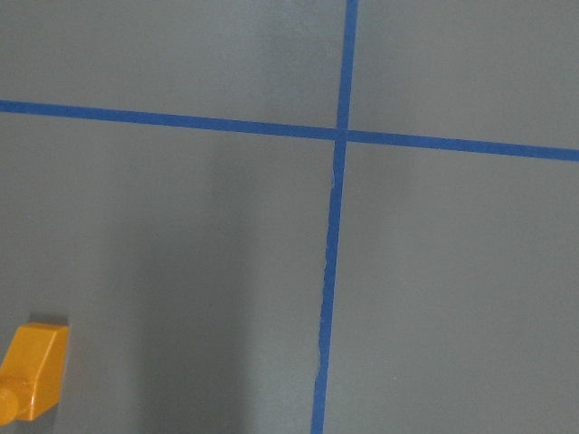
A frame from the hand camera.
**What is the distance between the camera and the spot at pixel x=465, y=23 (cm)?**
36.3cm.

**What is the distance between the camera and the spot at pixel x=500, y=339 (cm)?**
35.0cm.

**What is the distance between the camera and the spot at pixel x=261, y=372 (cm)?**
34.6cm.

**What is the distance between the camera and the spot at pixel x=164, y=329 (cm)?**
34.7cm.

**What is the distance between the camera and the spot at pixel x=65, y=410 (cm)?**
34.2cm.

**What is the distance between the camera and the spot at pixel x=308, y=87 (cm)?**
35.9cm.

